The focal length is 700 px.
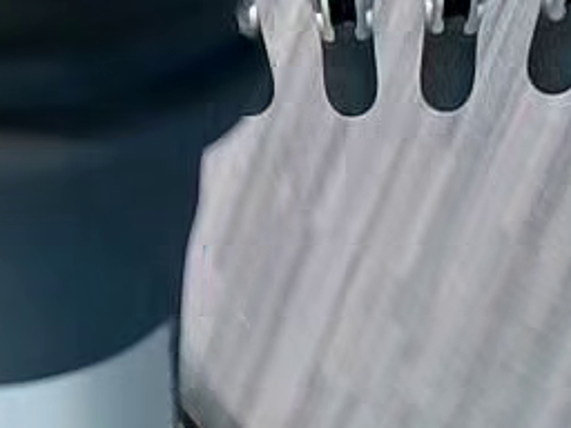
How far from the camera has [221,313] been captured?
116.4 centimetres

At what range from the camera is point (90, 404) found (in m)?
0.058

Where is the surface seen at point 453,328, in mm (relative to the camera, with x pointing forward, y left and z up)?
(813, -197, -134)

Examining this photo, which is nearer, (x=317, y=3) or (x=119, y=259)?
(x=119, y=259)

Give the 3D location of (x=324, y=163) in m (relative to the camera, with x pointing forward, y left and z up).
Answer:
(1.038, -0.058, 0.073)

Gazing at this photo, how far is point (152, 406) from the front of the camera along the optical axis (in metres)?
0.063

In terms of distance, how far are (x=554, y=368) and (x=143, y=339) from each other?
726 mm

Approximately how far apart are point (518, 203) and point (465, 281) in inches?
4.29

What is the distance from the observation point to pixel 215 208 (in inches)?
48.52

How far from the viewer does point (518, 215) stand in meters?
0.774

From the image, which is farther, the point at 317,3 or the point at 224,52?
the point at 317,3

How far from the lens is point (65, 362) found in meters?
0.055

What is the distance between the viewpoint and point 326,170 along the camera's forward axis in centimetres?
103.1

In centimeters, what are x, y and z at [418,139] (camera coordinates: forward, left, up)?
(90.7, -17.1, 9.6)

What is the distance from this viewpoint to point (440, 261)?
0.844 m

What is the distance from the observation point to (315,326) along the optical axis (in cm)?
98.8

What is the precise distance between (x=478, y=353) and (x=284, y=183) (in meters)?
0.437

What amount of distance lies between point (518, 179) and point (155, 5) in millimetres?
779

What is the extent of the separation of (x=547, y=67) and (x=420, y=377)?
695 mm
